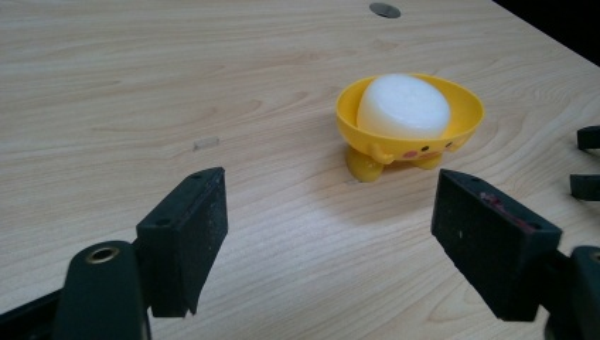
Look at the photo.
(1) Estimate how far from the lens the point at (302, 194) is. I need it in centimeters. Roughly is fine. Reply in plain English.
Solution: The camera depth at the point at (302, 194) is 23 centimeters.
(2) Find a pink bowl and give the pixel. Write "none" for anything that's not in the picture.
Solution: none
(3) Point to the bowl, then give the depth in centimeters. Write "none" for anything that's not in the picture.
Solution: (464, 118), 25 centimeters
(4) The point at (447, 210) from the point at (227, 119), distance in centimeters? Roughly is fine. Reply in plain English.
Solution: Straight-line distance, the point at (447, 210) to the point at (227, 119): 22 centimeters.
